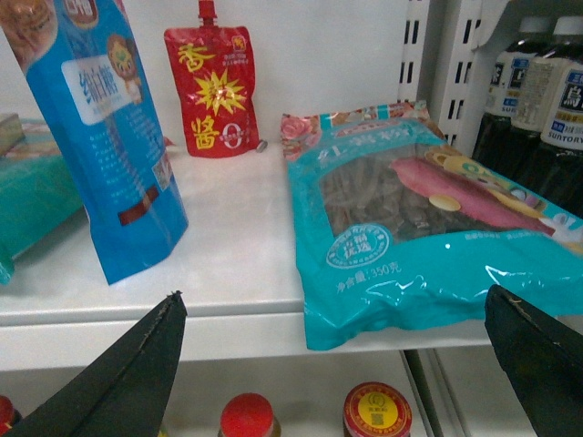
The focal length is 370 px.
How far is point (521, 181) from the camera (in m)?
0.43
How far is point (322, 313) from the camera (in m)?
0.20
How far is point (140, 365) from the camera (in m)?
0.07
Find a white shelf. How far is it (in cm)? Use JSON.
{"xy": [228, 334], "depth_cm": 23.7}
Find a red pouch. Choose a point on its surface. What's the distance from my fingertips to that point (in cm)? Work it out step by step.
Where the fingertips would meet: pixel (331, 311), depth: about 10.0 cm
Red pouch: pixel (210, 90), depth: about 43.7 cm
Forward = object depth - fingertip depth = 43.7 - 10.0 = 33.7 cm
Right of the fingertips: about -11.5 cm
Down from the fingertips: about -18.8 cm
Straight-line distance = sqrt(forward^2 + right^2 + down^2) = sqrt(33.7^2 + (-11.5)^2 + (-18.8)^2) = 40.3 cm
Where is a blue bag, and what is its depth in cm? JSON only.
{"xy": [100, 137], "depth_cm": 21.5}
